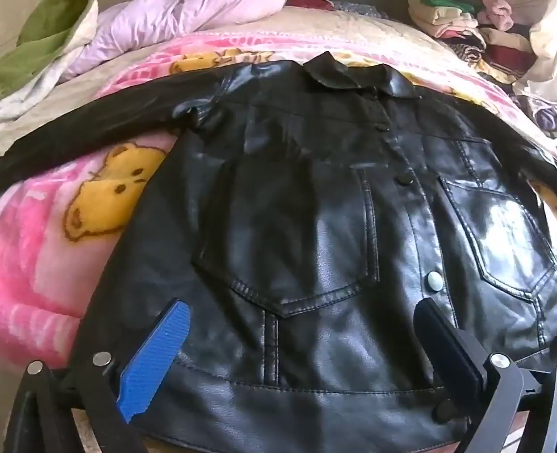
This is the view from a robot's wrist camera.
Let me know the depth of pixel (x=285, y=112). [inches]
I'd say 13 in.
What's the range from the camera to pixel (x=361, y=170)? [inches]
I'd say 10 in.
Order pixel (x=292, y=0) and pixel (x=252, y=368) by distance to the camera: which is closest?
Pixel (x=252, y=368), by the look of it.
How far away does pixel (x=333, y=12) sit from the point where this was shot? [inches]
Roughly 47 in.
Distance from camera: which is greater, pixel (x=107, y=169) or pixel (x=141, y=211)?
The farther one is pixel (x=107, y=169).
